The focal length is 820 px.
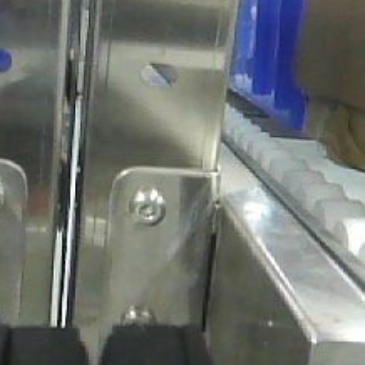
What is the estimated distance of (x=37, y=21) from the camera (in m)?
0.257

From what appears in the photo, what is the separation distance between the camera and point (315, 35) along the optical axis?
2.041 ft

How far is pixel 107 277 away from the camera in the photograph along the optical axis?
0.290m

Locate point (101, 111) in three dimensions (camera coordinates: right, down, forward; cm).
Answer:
(-2.6, -2.3, 26.3)

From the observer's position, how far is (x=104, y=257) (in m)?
0.289

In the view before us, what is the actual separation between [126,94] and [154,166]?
0.026m

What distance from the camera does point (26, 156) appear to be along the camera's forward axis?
0.843 ft

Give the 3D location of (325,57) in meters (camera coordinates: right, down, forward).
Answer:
(0.098, -0.087, 0.589)

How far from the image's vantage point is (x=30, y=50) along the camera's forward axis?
0.844 feet

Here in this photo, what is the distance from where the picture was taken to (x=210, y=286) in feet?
1.042

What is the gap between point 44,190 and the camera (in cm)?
27.8

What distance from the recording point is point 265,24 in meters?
0.834

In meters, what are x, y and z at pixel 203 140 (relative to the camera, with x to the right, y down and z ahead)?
(0.007, -0.014, 0.279)
